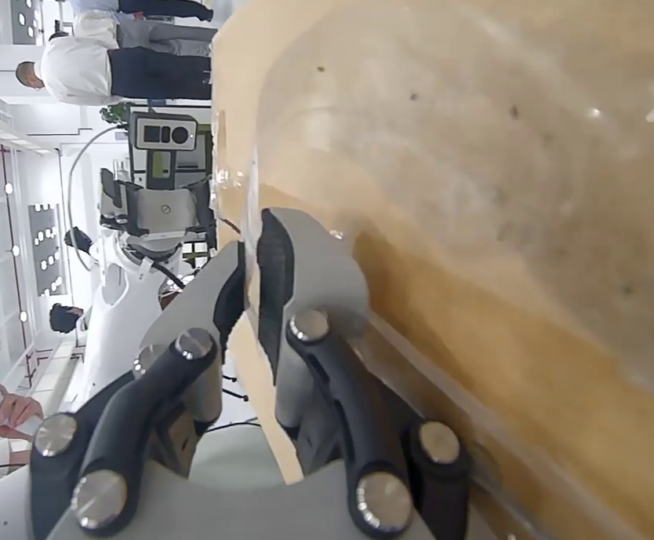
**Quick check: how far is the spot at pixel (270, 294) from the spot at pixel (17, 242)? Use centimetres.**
726.2 cm

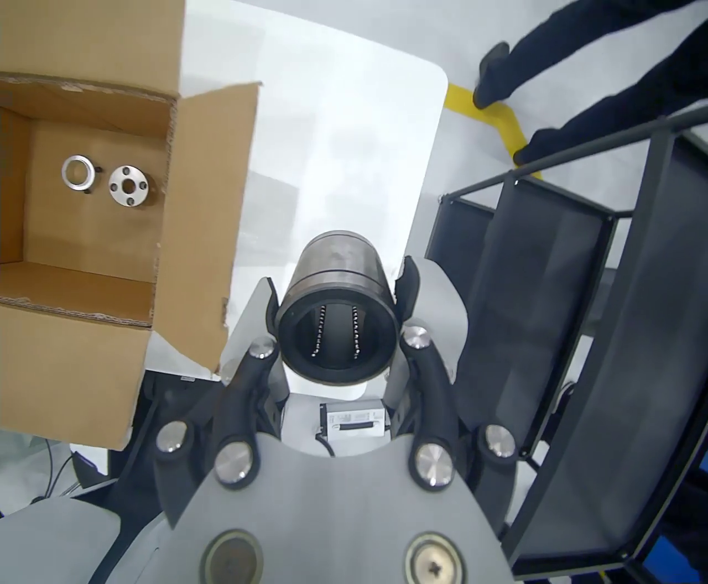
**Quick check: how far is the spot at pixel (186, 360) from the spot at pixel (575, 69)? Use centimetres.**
180.1 cm

